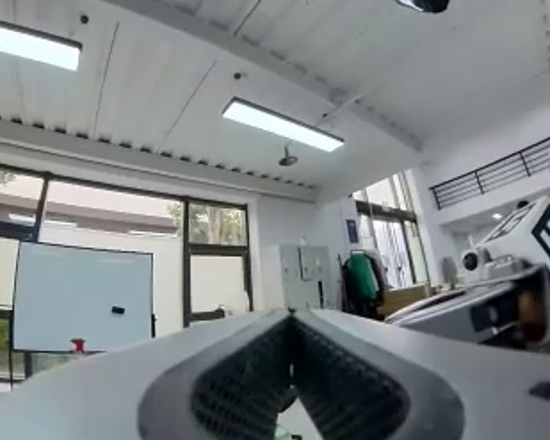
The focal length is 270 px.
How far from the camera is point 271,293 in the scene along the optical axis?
3425mm

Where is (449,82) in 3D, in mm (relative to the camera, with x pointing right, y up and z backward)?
(1737, 1312, -2136)

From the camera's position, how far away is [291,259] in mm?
3452

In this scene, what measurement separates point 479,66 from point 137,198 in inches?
162.59

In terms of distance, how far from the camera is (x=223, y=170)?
11.745 ft

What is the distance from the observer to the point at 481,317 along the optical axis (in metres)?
0.166

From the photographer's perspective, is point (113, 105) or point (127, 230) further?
point (127, 230)

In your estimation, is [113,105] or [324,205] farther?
[324,205]

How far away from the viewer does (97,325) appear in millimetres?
2079

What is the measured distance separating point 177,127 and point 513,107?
3.766 meters

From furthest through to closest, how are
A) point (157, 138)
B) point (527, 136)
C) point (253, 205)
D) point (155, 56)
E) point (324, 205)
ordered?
point (527, 136), point (324, 205), point (253, 205), point (157, 138), point (155, 56)

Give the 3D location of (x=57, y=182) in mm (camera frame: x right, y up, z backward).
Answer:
(-2554, 362, -2652)

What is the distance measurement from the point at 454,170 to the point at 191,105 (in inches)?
328.93

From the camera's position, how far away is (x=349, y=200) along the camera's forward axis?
537.7 cm

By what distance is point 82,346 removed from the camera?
6.446 feet

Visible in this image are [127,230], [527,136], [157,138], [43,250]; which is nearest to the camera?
[43,250]

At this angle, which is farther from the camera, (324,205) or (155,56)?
(324,205)

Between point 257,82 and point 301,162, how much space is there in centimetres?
176.4

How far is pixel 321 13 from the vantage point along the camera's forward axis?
1.430m

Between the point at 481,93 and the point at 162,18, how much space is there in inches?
123.77

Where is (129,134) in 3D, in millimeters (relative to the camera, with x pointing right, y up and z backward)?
(-1575, 879, -2577)

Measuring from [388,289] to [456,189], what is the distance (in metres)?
5.562

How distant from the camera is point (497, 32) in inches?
58.77
